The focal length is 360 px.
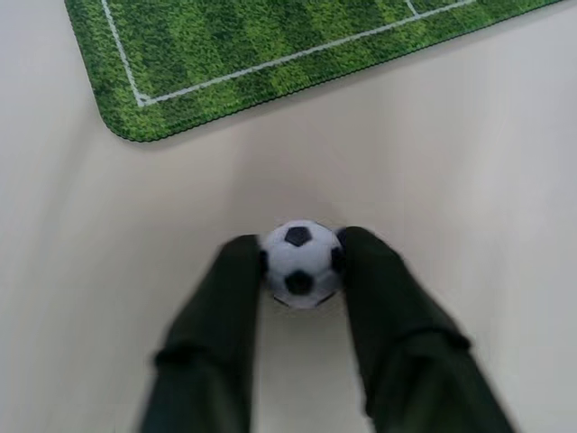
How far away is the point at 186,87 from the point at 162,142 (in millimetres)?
18

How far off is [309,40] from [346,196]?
5.4 centimetres

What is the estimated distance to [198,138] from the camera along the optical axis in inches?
4.28

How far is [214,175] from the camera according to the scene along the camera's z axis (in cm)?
10.9

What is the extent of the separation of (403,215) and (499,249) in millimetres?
32

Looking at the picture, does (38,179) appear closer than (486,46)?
Yes

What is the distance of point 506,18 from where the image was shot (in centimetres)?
13.5

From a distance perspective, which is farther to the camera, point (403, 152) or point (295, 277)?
point (403, 152)

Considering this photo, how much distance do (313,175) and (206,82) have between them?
4.4cm

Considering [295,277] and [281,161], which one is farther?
[281,161]

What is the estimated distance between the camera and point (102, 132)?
4.16 inches

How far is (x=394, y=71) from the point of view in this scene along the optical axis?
12.5 cm

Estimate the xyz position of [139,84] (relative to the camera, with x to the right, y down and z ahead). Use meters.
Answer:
(-0.044, -0.040, 0.107)

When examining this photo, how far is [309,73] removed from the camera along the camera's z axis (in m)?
0.115

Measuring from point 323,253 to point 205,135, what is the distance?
0.053 meters

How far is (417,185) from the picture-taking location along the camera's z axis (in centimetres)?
11.4

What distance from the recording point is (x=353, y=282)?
0.266ft

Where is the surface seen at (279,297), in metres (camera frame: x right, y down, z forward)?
(-0.001, 0.020, 0.090)

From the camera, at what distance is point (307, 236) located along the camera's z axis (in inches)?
3.45

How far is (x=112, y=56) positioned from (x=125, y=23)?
0.012 meters

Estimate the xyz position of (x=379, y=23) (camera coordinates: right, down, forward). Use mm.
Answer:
(33, -68, 124)
